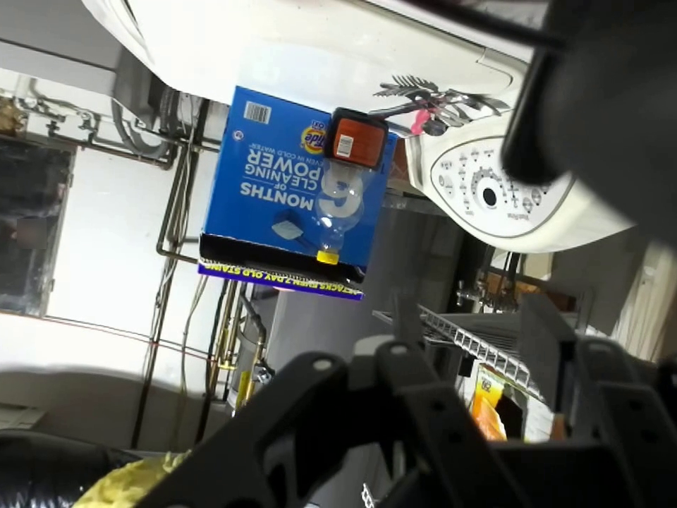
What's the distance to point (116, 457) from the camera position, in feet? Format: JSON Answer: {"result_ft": 5.1}
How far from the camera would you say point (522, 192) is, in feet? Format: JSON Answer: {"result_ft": 2.0}
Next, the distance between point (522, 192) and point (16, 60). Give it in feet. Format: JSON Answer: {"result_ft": 4.5}
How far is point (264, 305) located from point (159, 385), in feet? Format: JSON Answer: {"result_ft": 2.2}
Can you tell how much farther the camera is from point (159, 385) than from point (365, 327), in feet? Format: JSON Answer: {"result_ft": 2.6}
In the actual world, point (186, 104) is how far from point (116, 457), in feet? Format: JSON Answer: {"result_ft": 3.9}
